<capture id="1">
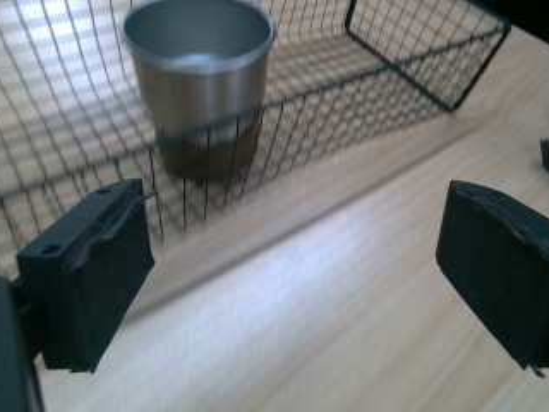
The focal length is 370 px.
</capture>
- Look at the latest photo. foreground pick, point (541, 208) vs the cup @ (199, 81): the cup @ (199, 81)
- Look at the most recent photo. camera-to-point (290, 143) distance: 0.272 m
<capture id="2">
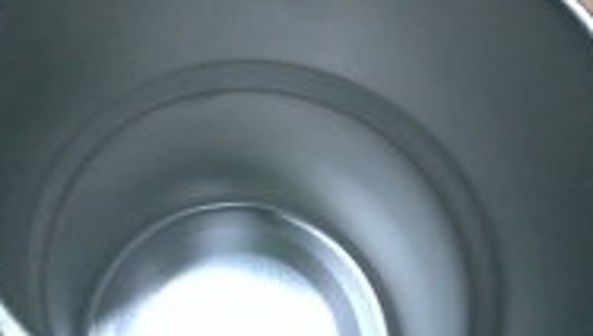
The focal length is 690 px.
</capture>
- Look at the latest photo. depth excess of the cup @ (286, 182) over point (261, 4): 0.021 m
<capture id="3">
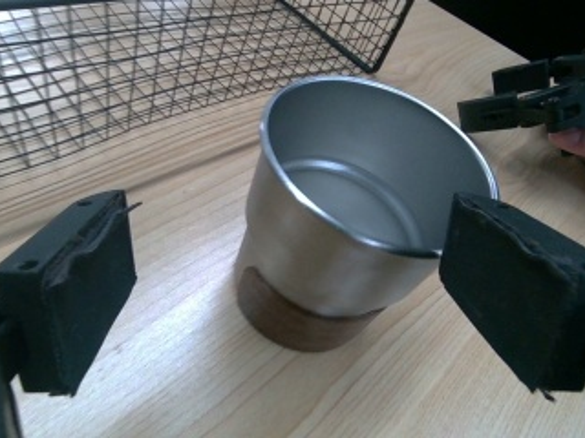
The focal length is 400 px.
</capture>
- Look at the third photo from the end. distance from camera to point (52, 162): 0.234 m
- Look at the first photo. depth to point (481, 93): 0.346 m
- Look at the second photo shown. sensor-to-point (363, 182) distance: 0.124 m
